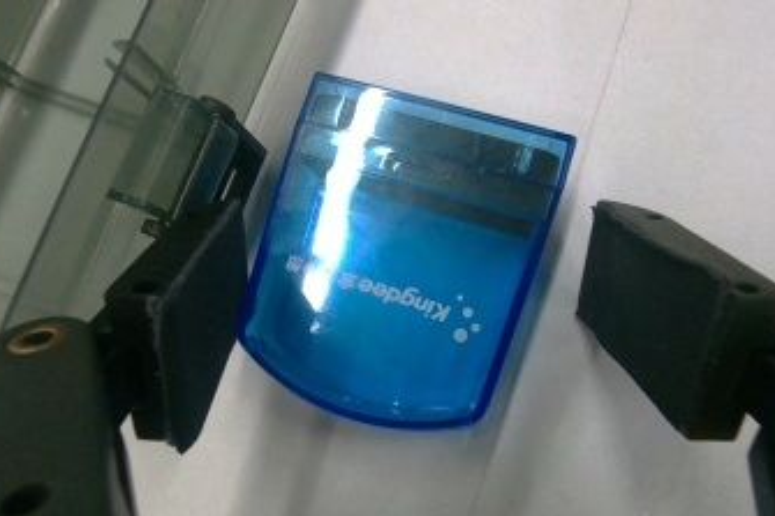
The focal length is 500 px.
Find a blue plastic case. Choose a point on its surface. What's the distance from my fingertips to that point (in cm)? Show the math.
Where the fingertips would meet: pixel (406, 256), depth ≈ 10.8 cm
Blue plastic case: pixel (422, 181), depth ≈ 9.0 cm
Forward = object depth − fingertip depth = 9.0 − 10.8 = -1.8 cm
Right of the fingertips ≈ 0.2 cm
Down from the fingertips ≈ -1.3 cm
Distance = √(forward² + right² + down²) = √((-1.8)² + 0.2² + (-1.3)²) = 2.2 cm
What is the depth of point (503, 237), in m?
0.088
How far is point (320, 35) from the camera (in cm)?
12.0
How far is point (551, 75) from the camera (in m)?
0.112
